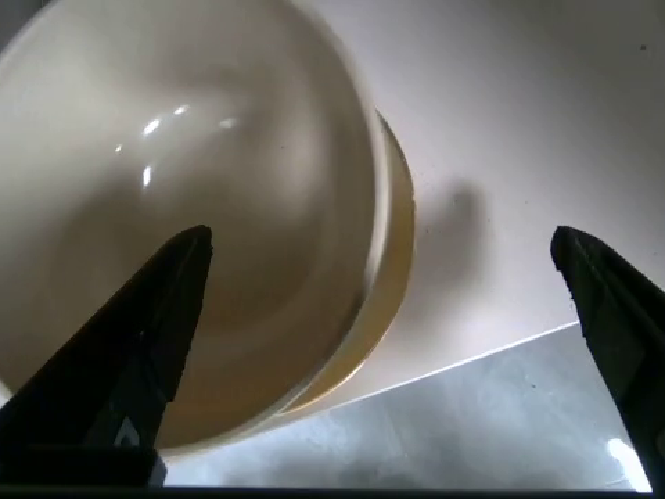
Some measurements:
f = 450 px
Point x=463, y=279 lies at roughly 21 centimeters from the camera.
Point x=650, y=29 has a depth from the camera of 19 centimeters.
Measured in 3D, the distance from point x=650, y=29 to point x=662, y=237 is 9 centimeters.
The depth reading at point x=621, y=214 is 19 centimeters.
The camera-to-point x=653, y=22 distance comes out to 19 centimeters.
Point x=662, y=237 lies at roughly 19 centimeters from the camera.
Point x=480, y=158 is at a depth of 21 centimeters.
